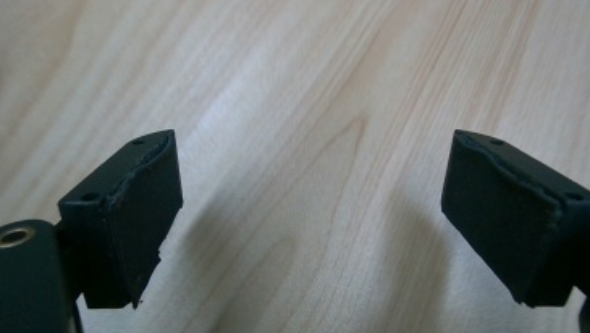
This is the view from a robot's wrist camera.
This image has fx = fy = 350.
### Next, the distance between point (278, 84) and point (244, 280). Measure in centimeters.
Somewhere around 7.0 cm.

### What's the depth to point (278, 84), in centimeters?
Around 13.1 cm.

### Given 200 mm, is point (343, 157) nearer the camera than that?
Yes

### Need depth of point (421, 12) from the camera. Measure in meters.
About 0.147 m from the camera.

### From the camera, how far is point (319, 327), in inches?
Roughly 3.8 in from the viewpoint.

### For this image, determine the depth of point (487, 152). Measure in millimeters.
Looks like 81 mm.

